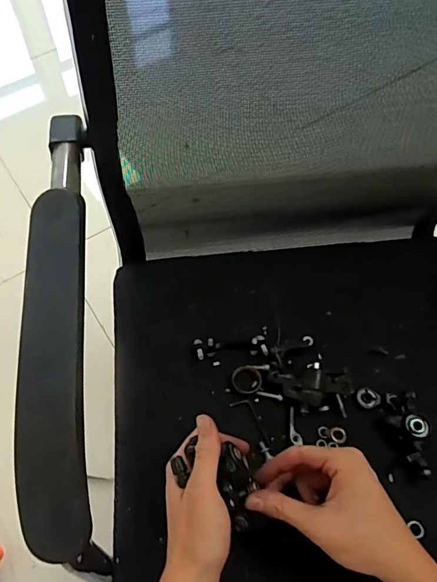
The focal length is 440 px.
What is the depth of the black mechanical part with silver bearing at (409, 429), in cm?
44.5
